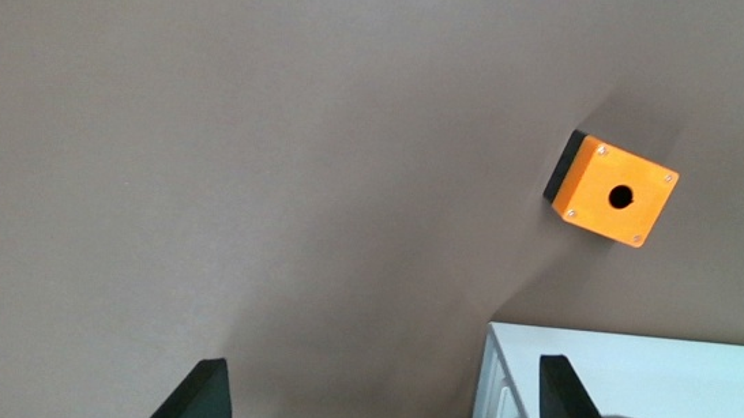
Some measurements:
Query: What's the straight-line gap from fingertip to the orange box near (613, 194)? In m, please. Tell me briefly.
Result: Measured from the fingertips, the orange box near (613, 194) is 0.340 m away.
